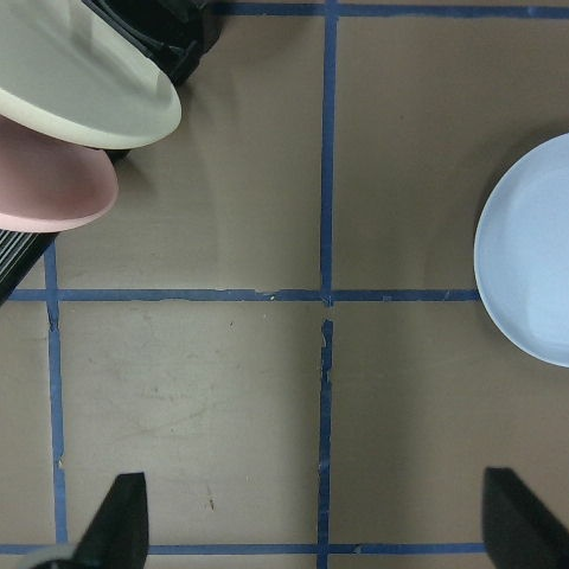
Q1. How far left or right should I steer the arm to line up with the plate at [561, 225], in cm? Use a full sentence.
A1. With respect to the gripper tips, the lateral displacement of the plate at [561, 225] is 24.0 centimeters right.

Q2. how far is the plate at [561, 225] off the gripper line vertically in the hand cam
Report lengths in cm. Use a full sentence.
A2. For the arm to point straight at the plate at [561, 225], its up/down shift in the gripper's own frame is 7.4 centimeters up.

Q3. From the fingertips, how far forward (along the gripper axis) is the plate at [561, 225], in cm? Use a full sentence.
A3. Ignoring sideways offset, the plate at [561, 225] is ahead of the fingertips along the approach axis by 32.8 centimeters.

